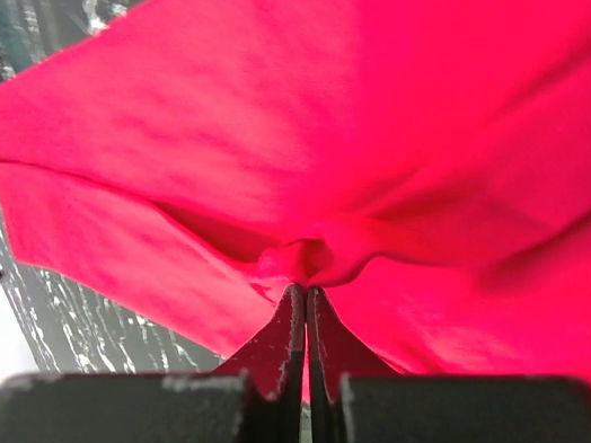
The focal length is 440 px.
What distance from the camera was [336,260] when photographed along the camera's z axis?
17.5cm

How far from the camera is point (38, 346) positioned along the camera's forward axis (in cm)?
65.5

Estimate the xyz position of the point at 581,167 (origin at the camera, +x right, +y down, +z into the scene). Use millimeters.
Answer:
(75, -14, 113)

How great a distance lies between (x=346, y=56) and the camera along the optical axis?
152mm

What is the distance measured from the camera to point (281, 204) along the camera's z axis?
0.653ft

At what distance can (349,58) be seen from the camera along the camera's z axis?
0.152 metres

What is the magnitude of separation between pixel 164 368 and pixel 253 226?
21.2 cm

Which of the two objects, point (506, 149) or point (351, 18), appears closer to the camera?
point (506, 149)

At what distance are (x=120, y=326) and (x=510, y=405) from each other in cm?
41.4

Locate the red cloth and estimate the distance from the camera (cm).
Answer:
[397,109], 14.7 cm

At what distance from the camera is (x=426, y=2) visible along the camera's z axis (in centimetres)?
12.9

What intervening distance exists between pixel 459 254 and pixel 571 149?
4.6cm

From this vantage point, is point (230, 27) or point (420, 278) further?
point (230, 27)

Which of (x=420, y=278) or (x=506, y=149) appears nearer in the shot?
(x=506, y=149)

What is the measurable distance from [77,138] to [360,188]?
0.750ft

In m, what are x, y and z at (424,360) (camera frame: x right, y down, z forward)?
(0.051, 0.054, 0.169)

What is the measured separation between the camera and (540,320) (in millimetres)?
134

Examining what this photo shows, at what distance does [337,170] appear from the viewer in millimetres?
172
